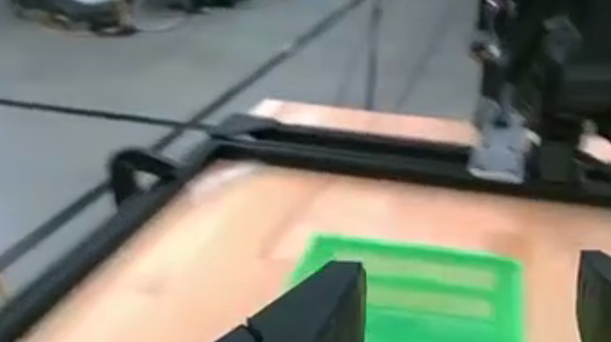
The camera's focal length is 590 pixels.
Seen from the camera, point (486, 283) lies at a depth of 405 millimeters.
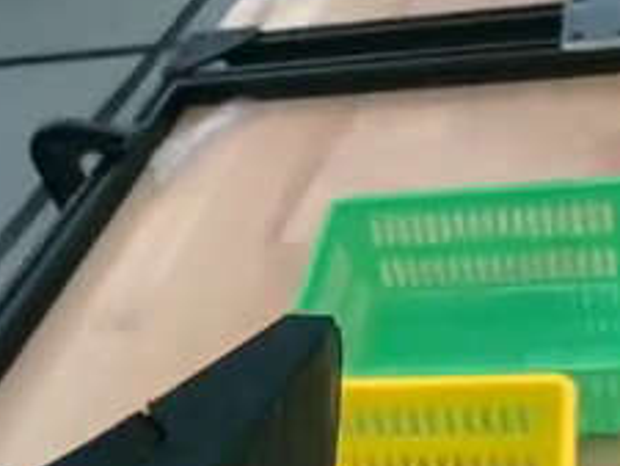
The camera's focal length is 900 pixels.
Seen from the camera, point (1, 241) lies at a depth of 2182 millimeters.
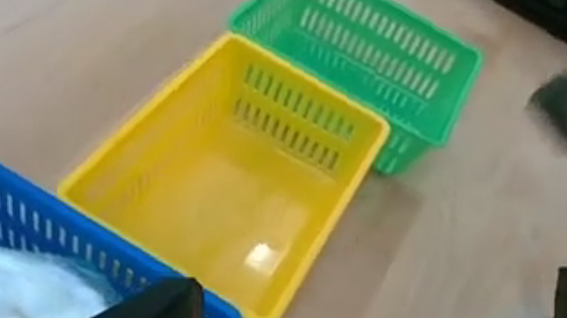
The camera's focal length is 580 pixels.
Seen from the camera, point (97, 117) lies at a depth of 362 millimeters.
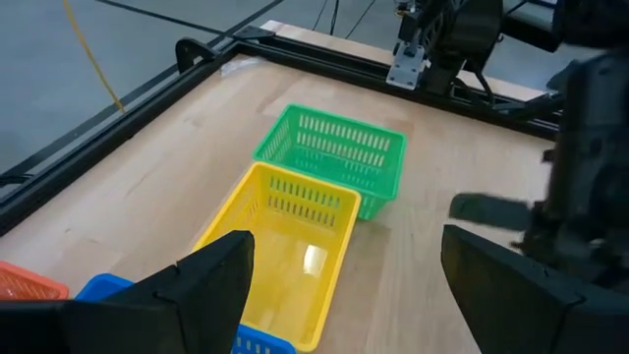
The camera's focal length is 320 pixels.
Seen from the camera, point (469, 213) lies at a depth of 207 millimeters.
